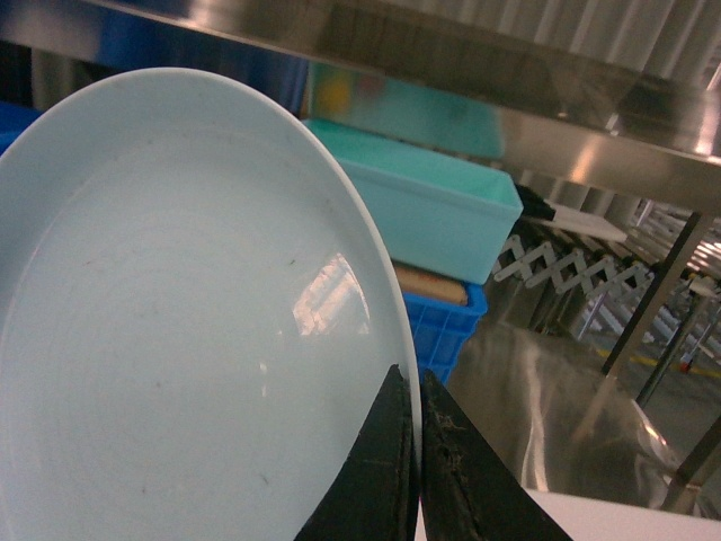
[request] What's the range from the camera to the point at (87, 497)?
Options: 13.4 cm | 7.1 cm | 25.1 cm | 3.8 cm
[reply] 13.4 cm
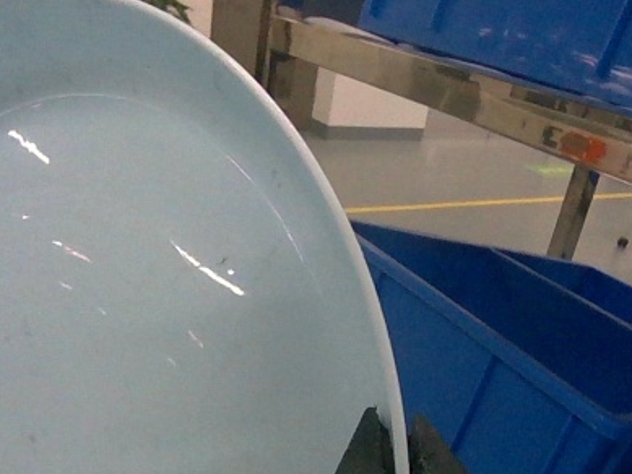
[request] What's the range from the camera to the point at (283, 56)?
Options: 46.2 cm | 25.3 cm | 13.8 cm | 84.5 cm
[reply] 84.5 cm
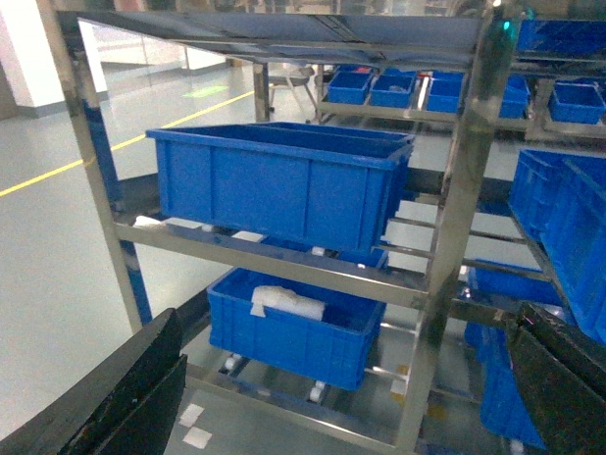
[request] What's the range from the camera to the point at (342, 186)?
Options: 66.4 cm | 114.1 cm
[reply] 66.4 cm
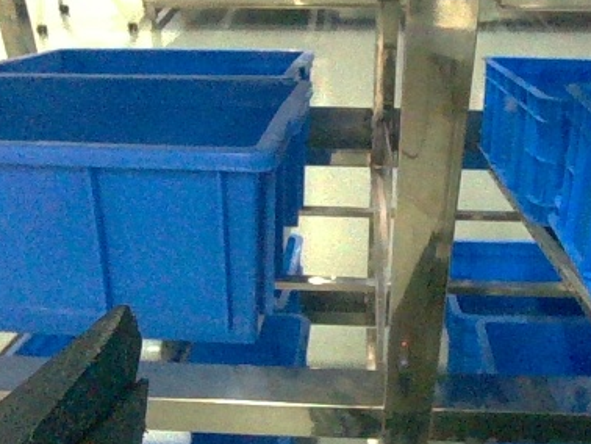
[request] What's the range from the camera to the point at (205, 332)?
Options: 25.0 cm | 116.6 cm | 54.0 cm | 11.6 cm
[reply] 54.0 cm
